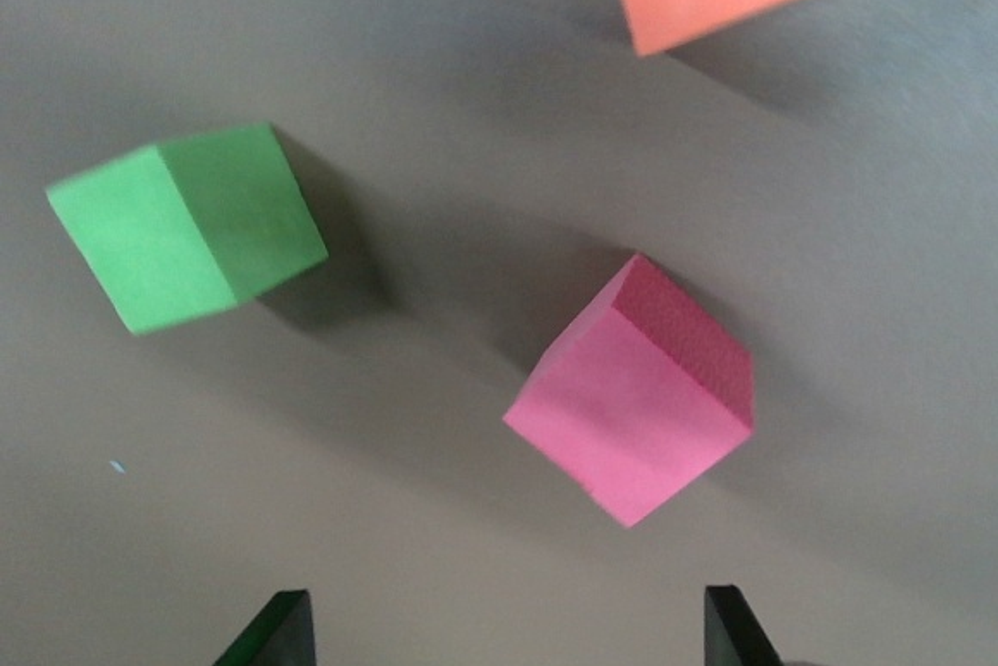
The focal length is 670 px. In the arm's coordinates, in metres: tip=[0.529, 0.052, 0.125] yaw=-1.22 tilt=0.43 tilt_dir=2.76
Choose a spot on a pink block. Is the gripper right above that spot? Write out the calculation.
Pink block: at (637, 401)
Where the gripper would land: (573, 465)
Gap right in the picture: about 0.020 m
Gap up in the picture: about 0.027 m
Picture right, in the arm's axes = (cos(yaw), sin(yaw)) = (cos(-1.22), sin(-1.22)) = (0.344, -0.939)
Picture up, in the arm's axes = (-sin(yaw), cos(yaw)) = (0.939, 0.344)
Move = gap right * picture right + gap up * picture up = 0.020 * (0.344, -0.939) + 0.027 * (0.939, 0.344) = (0.032, -0.009) m
Goal = tip + move = (0.529, 0.052) + (0.032, -0.009) = (0.561, 0.043) m
Length of the move = sqrt(0.032^2 + (-0.009)^2) = 0.033 m
Lined up (within 0.02 m)? 0.033 >= 0.02, so no
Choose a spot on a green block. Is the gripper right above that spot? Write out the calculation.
Green block: at (190, 226)
Where the gripper would land: (573, 465)
Gap right in the picture: about -0.140 m
Gap up in the picture: about 0.067 m
Picture right, in the arm's axes = (cos(yaw), sin(yaw)) = (cos(-1.22), sin(-1.22)) = (0.344, -0.939)
Picture up, in the arm's axes = (-sin(yaw), cos(yaw)) = (0.939, 0.344)
Move = gap right * picture right + gap up * picture up = -0.140 * (0.344, -0.939) + 0.067 * (0.939, 0.344) = (0.015, 0.155) m
Goal = tip + move = (0.529, 0.052) + (0.015, 0.155) = (0.544, 0.207) m
Length of the move = sqrt(0.015^2 + 0.155^2) = 0.156 m
Lined up (within 0.02 m)? 0.156 >= 0.02, so no
